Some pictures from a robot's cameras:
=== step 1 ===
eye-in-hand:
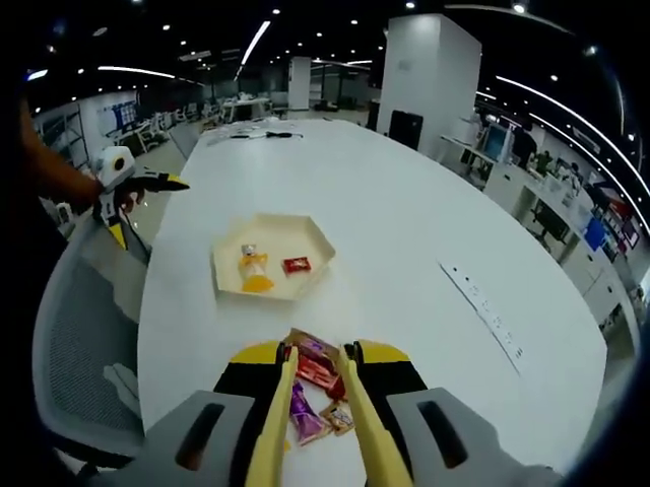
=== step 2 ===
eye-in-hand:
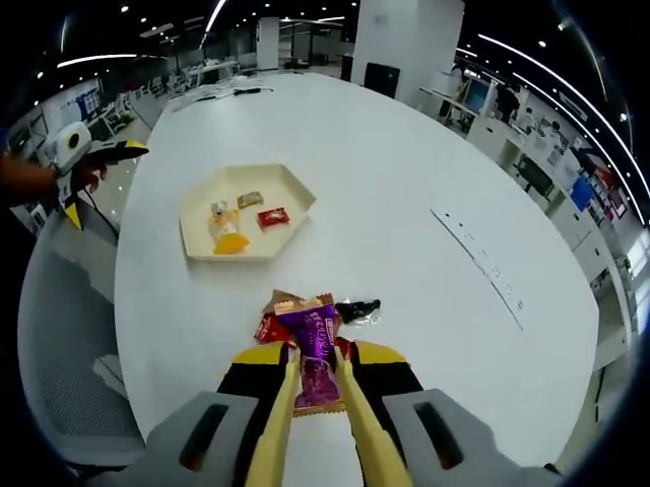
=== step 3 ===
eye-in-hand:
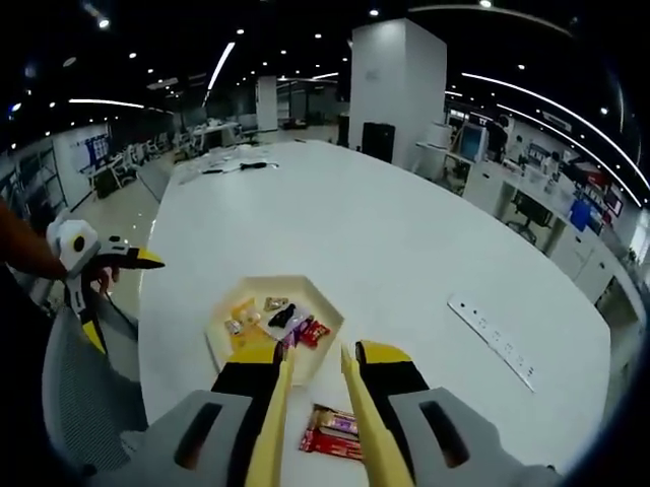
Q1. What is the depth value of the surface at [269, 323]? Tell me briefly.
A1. About 12.1 inches from the camera.

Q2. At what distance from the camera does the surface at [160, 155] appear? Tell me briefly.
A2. Roughly 178.4 inches from the viewpoint.

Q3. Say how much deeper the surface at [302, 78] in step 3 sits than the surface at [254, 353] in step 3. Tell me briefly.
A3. Roughly 185.1 inches.

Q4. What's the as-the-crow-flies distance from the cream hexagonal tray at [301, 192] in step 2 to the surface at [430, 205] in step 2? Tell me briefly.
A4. 9.9 inches

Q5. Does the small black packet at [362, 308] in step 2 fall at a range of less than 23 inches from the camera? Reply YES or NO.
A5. YES

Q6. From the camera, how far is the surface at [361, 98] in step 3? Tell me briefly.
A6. It's roughly 98.8 inches from the lens.

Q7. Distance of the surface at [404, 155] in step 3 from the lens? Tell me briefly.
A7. I'd estimate 96.4 inches.

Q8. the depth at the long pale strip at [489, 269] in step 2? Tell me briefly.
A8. 11.7 inches or so.

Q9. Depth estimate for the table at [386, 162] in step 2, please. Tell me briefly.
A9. Somewhere near 17.9 inches.

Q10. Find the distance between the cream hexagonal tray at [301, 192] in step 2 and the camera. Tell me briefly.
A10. About 13.0 inches.

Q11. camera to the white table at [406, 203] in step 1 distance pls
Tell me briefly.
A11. 22.5 inches.

